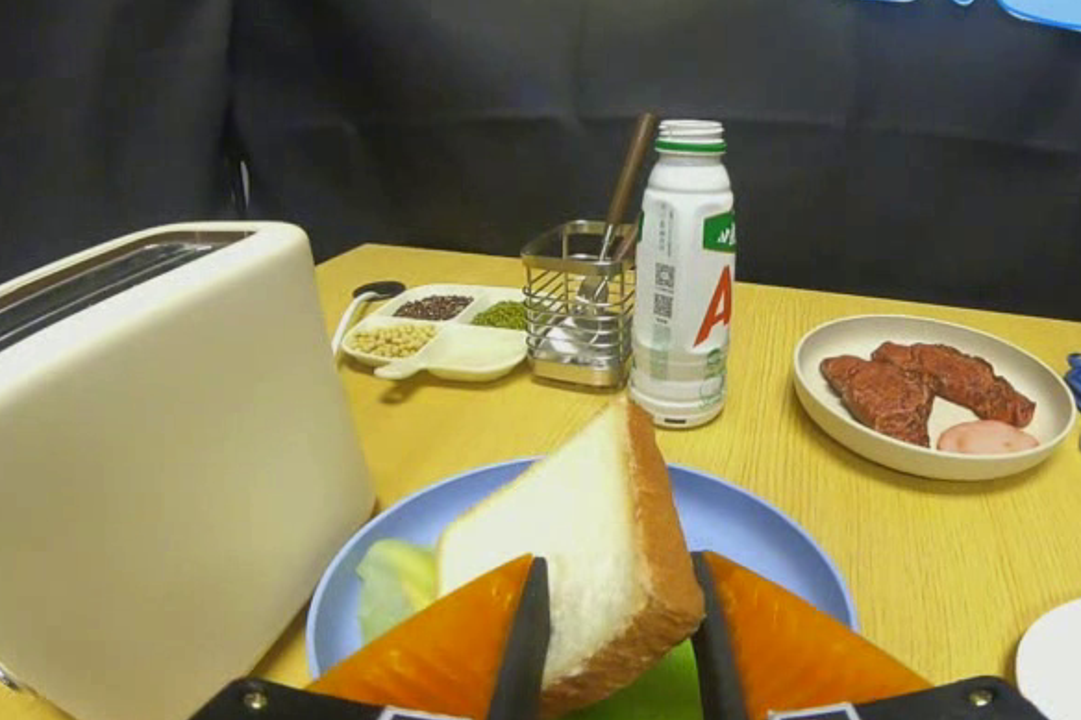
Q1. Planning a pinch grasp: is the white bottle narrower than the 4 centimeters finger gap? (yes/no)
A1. no

